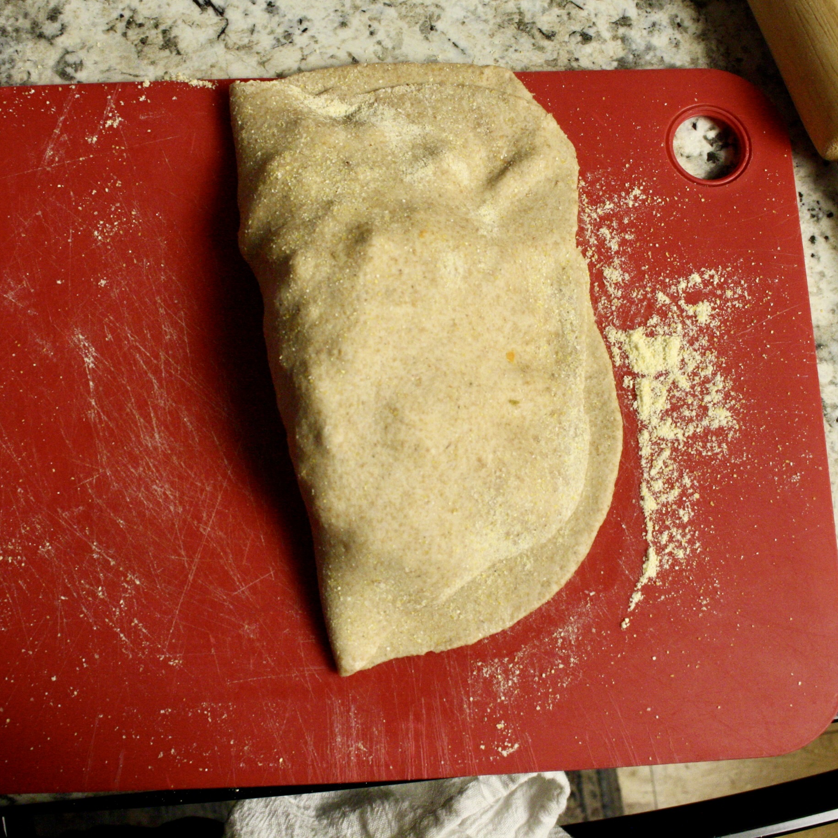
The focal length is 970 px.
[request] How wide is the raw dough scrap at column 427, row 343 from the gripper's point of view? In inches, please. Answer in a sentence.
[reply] The estimated width of the raw dough scrap at column 427, row 343 is 4.2 inches.
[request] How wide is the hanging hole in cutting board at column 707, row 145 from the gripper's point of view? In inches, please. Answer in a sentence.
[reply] The estimated width of the hanging hole in cutting board at column 707, row 145 is 1.1 inches.
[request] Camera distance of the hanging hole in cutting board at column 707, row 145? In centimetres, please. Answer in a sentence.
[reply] From where the picture was taken, the hanging hole in cutting board at column 707, row 145 is about 36.1 centimetres away.
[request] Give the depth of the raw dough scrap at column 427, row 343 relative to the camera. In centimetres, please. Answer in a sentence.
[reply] The estimated depth of the raw dough scrap at column 427, row 343 from the camera is 30.7 centimetres.
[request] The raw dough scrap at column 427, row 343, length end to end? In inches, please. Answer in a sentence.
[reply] The object referred to as the raw dough scrap at column 427, row 343 is roughly 7.5 inches long.
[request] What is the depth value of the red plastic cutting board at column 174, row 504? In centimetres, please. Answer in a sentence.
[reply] From where the picture was taken, the red plastic cutting board at column 174, row 504 is about 33.4 centimetres away.
